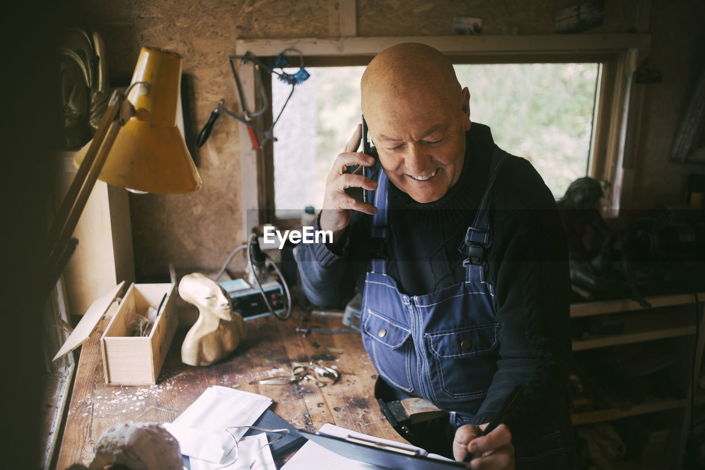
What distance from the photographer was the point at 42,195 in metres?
0.25

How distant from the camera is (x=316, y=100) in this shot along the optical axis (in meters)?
2.14

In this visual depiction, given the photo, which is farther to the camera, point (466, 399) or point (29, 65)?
point (466, 399)

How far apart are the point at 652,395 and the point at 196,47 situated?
2.54m

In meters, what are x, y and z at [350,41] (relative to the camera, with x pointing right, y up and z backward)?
(-0.01, 0.80, -1.94)

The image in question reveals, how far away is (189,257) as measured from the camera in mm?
2119

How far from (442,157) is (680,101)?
71.4 inches

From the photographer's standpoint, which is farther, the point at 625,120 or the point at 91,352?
the point at 625,120

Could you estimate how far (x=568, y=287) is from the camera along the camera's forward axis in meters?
1.19

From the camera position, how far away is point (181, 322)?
1.73 metres

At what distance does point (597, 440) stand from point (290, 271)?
1602 millimetres

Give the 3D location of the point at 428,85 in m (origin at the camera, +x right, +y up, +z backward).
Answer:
(0.17, 0.34, -1.07)

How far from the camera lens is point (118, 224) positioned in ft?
5.85

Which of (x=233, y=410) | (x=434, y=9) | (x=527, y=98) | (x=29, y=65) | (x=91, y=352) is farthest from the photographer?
(x=527, y=98)

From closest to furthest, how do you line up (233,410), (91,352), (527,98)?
(233,410)
(91,352)
(527,98)

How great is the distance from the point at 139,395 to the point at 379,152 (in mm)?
934

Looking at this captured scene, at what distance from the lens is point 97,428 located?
1.16m

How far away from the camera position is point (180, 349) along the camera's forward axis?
156 centimetres

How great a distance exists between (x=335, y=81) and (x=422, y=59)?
1118mm

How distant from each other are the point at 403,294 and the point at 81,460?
2.81 feet

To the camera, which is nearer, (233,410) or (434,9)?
(233,410)

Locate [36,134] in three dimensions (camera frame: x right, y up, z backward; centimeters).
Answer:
(-16, 5, -24)

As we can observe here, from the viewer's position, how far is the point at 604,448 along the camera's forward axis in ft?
7.11
